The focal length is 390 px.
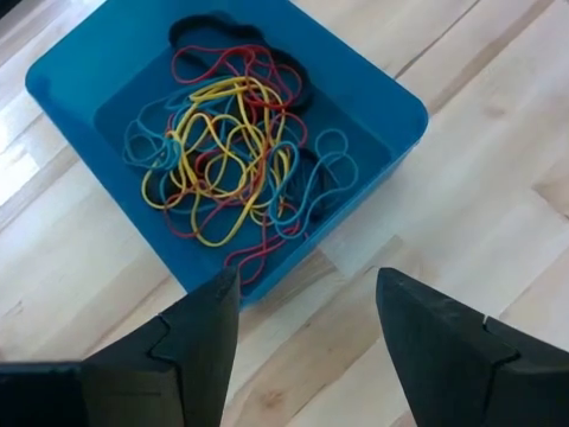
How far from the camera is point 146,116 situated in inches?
13.62

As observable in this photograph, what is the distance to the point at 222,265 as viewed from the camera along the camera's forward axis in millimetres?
301

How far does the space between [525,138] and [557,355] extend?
11.85 inches

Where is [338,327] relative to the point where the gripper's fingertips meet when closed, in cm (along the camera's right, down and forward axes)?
(3.3, 6.6, 17.9)

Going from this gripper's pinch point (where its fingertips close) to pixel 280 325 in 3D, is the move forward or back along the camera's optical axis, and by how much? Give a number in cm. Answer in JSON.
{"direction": "forward", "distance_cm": 18.4}

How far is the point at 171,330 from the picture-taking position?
67 millimetres

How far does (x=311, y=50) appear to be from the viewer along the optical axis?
0.29m

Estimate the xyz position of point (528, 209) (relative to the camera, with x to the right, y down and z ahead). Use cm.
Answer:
(18.6, -0.3, 29.6)

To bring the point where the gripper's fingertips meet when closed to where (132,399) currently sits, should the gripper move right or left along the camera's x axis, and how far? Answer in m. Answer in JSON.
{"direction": "left", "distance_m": 0.024}

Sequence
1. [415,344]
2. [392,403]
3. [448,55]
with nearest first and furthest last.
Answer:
[415,344] < [392,403] < [448,55]

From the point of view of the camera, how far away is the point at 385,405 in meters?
0.27

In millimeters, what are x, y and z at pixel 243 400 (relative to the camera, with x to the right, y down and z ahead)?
(-31, 139, 282)

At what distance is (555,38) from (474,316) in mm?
357

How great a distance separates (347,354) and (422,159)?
16.4cm

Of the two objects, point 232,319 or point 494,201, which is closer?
point 232,319

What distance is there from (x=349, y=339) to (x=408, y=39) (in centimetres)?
26.0

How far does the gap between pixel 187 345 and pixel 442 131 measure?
1.010 feet

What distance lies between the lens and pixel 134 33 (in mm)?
336

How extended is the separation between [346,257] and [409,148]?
0.10 m

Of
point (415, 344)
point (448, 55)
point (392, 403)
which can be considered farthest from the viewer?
point (448, 55)

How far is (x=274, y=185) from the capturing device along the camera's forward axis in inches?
11.98

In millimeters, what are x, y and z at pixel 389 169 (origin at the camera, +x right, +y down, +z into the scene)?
(68, -29, 254)

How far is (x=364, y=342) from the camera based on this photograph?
0.934ft

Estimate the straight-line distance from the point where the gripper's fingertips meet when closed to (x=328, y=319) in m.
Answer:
0.19

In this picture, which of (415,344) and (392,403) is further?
(392,403)

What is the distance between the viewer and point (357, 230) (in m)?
0.31
